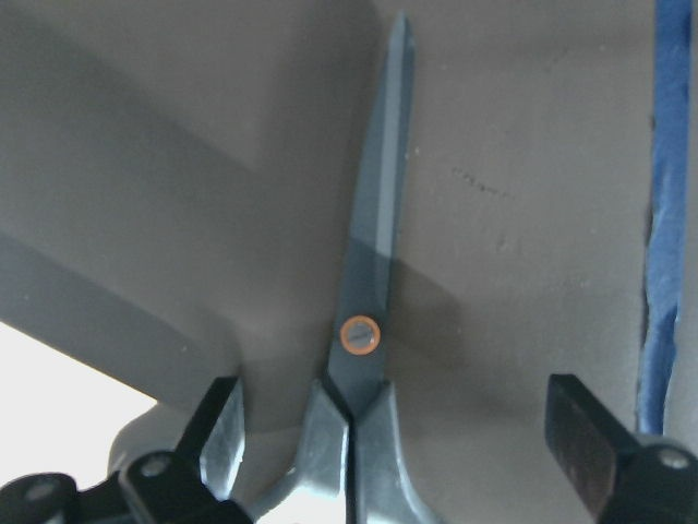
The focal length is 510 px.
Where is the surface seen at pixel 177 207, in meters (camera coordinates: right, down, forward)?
(-0.047, -0.014, 0.134)

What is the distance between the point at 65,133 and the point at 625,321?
0.159 meters

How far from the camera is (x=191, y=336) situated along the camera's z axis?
0.461 ft

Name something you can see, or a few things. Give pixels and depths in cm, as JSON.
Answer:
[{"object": "scissors", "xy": [365, 317], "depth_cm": 13.8}]

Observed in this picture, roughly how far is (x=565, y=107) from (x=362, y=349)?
3.28 inches

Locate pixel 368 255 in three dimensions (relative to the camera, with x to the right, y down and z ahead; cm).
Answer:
(0.3, -0.1, 13.6)

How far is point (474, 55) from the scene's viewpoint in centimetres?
13.0

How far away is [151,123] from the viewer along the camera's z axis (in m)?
0.130

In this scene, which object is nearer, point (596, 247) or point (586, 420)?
point (586, 420)

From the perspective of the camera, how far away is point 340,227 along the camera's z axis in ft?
0.448

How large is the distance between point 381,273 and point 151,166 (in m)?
0.066

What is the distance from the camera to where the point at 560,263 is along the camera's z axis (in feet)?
0.462

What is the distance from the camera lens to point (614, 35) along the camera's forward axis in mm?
130

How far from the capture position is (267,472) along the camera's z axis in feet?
0.487

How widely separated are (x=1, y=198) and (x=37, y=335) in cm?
3.8

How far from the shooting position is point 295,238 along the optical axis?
0.448 ft
